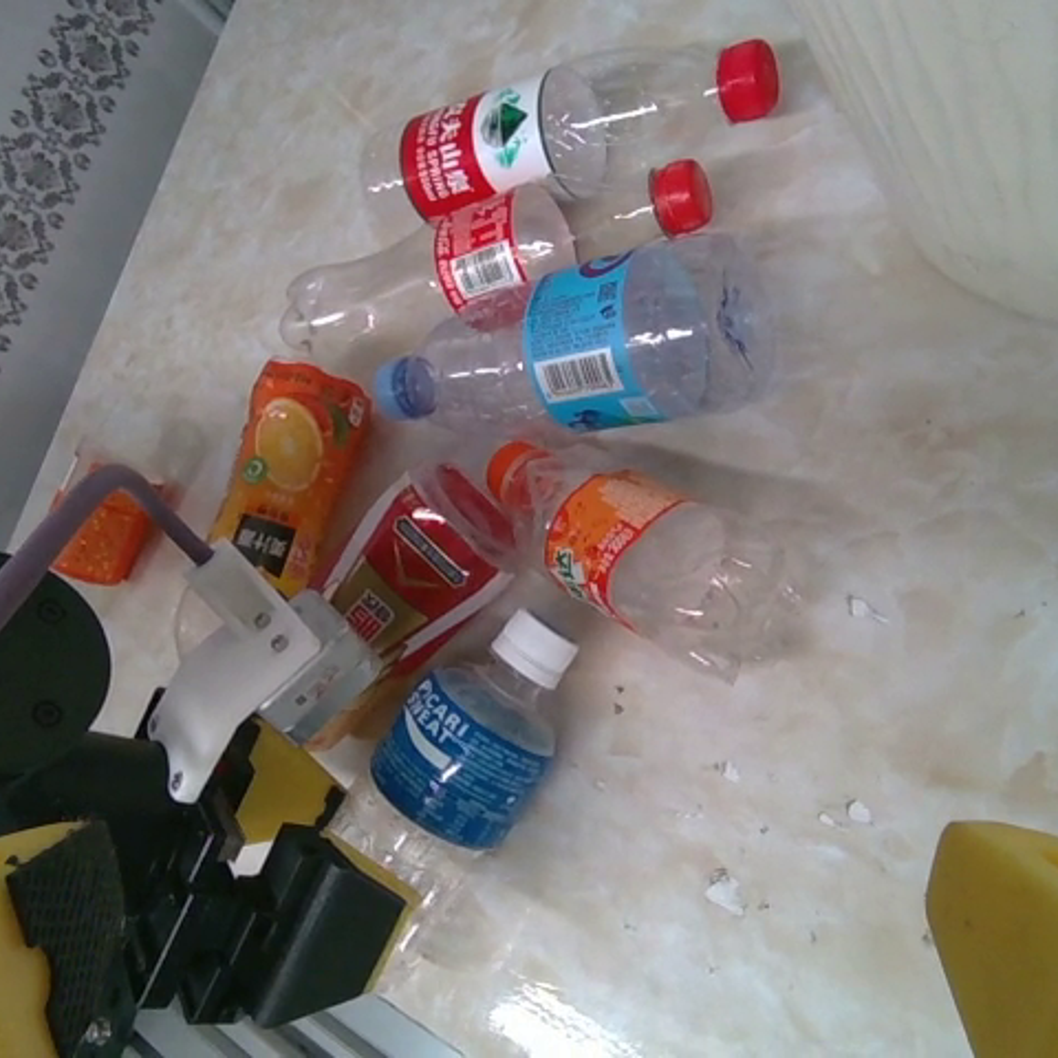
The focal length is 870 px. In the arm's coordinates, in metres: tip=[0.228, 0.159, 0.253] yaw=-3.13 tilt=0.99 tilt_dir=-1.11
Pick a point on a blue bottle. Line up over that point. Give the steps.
Blue bottle: pixel (468, 750)
Where the gripper would land: (934, 891)
Offset right in the picture ≈ -0.148 m
Offset up in the picture ≈ 0.054 m
Picture right, in the arm's axes = (cos(yaw), sin(yaw)) = (cos(-3.13), sin(-3.13)) = (-1.000, -0.012)
Picture up, in the arm's axes = (-sin(yaw), cos(yaw)) = (0.012, -1.000)
Move = offset right · picture right + offset up · picture up = -0.148 · (-1.000, -0.012) + 0.054 · (0.012, -1.000) = (0.149, -0.052) m
Goal = tip + move = (0.228, 0.159) + (0.149, -0.052) = (0.377, 0.107) m
Length of the move = √(0.149² + (-0.052)²) = 0.158 m
Lined up already (within 0.02 m)? 0.158 ≥ 0.02, so no
